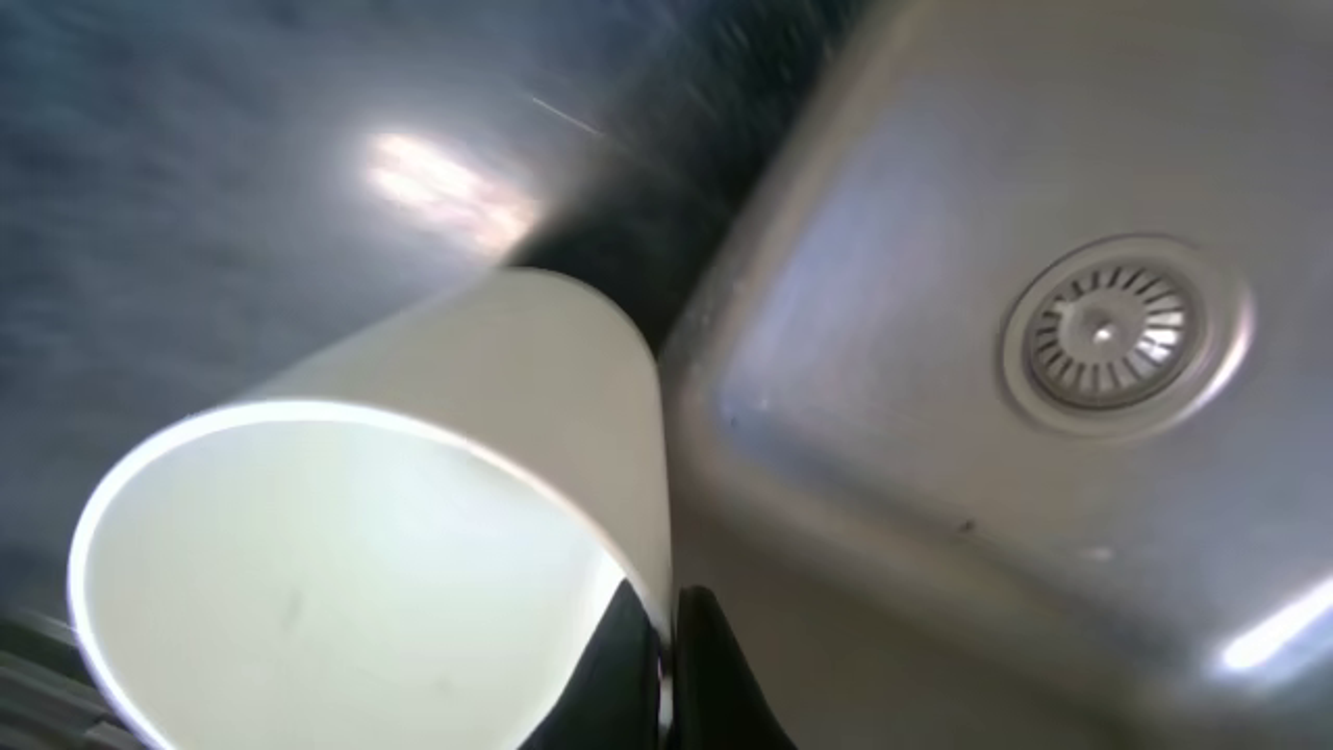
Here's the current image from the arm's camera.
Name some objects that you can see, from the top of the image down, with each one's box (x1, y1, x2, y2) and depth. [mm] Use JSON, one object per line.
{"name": "stainless steel sink", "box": [664, 0, 1333, 748], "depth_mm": 162}
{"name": "metal sink strainer", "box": [1002, 238, 1250, 435], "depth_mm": 159}

